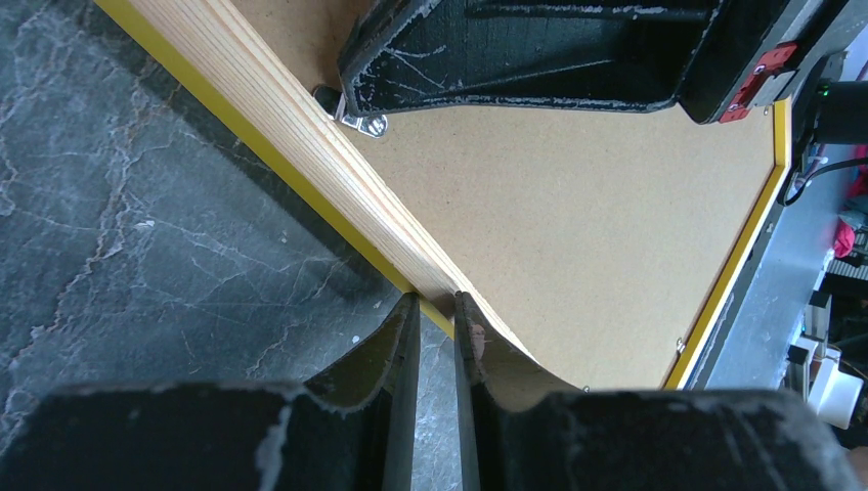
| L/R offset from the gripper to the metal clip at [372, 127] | 0.018 meters left |
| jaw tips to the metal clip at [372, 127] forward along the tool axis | 0.028 meters |
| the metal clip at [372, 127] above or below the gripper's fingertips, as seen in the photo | above |
